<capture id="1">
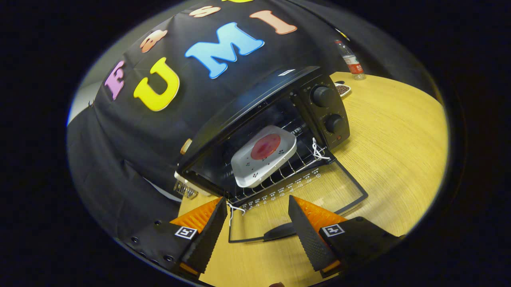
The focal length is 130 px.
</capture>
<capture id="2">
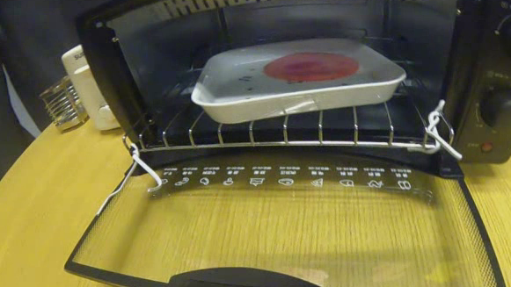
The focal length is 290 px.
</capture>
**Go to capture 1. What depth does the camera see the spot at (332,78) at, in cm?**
48.9 cm.

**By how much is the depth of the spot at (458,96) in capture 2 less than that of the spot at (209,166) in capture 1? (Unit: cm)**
15.9 cm.

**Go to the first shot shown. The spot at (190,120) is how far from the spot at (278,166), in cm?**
59.2 cm.

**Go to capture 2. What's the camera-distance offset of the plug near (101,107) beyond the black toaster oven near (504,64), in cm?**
23.4 cm.

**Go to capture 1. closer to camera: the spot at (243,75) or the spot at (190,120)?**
The spot at (243,75).

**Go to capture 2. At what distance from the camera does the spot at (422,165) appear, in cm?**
16.5 cm.

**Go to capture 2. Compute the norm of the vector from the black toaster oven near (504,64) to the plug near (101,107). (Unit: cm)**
42.7 cm.

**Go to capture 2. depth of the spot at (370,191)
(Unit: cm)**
20.0 cm.

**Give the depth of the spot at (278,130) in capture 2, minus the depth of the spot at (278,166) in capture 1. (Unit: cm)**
-3.8 cm.

